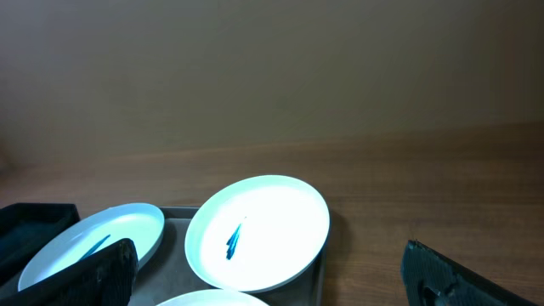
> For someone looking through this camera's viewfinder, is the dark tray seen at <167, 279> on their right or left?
left
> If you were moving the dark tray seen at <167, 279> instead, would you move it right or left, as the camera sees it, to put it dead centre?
right
